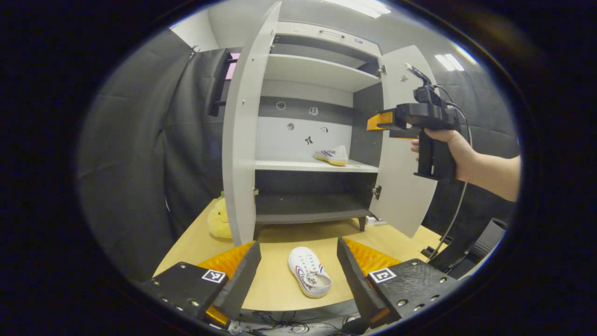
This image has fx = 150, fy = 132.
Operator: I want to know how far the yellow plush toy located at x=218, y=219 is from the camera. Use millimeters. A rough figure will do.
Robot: 460 mm.
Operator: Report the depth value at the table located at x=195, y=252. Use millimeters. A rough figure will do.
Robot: 354 mm.
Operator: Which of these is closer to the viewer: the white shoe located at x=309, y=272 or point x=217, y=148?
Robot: The white shoe located at x=309, y=272.
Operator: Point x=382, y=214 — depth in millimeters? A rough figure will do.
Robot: 474 mm.
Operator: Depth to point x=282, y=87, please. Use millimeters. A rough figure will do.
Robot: 578 mm.
